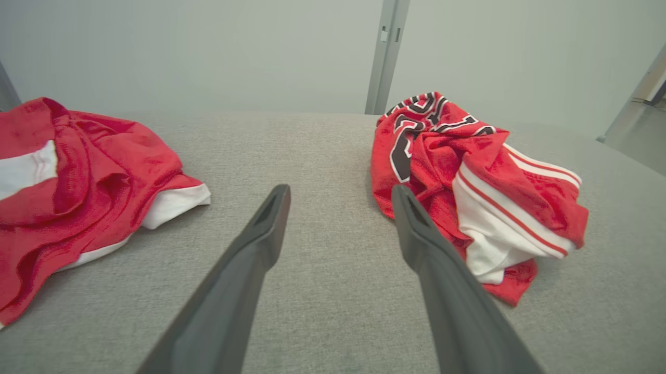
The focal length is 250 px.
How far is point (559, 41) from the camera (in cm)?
72.5
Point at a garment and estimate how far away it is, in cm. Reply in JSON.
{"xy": [498, 196], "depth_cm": 19.0}
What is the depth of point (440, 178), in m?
0.227
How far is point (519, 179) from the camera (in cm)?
18.6
